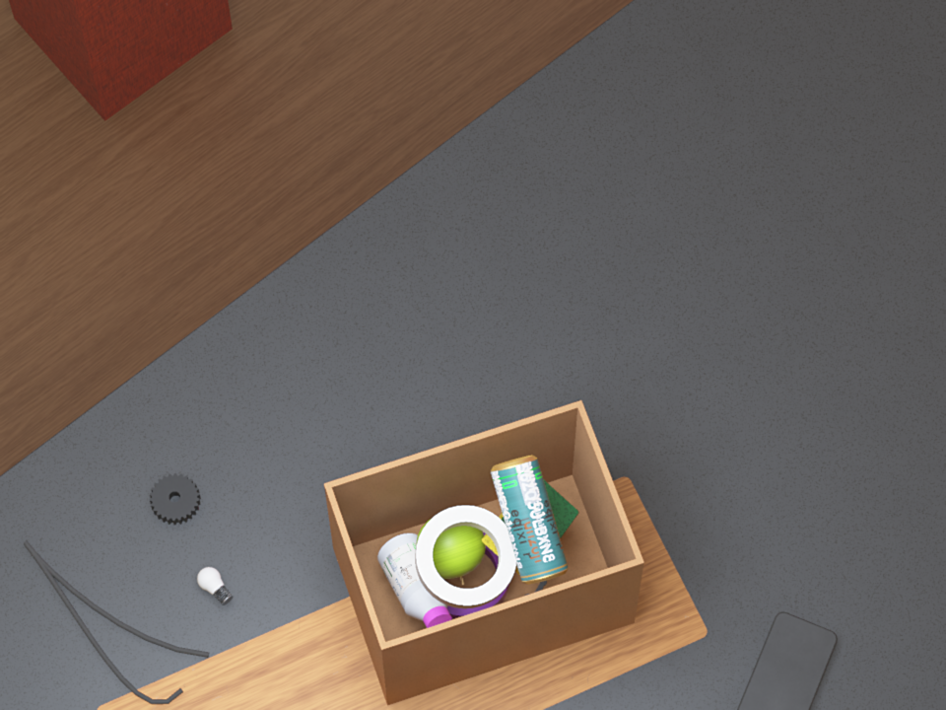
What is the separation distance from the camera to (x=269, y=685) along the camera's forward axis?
3.407m

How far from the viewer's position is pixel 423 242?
11.875ft

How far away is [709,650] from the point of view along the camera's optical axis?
3422 mm

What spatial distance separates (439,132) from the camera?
4495 mm

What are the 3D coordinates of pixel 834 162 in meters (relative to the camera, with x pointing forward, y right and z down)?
(3.659, 0.443, -0.237)

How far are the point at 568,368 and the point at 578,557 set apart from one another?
0.784 feet

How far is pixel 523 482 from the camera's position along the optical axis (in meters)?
3.242

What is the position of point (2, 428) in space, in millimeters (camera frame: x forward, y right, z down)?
(4314, -681, 106)

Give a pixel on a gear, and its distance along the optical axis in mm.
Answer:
(178, 507), 3473 mm

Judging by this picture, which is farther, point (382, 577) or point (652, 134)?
point (652, 134)

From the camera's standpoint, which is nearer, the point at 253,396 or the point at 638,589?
the point at 638,589

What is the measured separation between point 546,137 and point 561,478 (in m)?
0.448

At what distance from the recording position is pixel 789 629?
3.423 metres

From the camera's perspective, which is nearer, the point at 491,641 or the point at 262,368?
the point at 491,641

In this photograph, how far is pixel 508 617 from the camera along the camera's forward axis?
3.247 meters

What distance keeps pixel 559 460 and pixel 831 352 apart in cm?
37.3

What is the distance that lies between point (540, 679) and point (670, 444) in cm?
32.7

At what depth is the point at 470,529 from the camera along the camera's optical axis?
10.921 feet
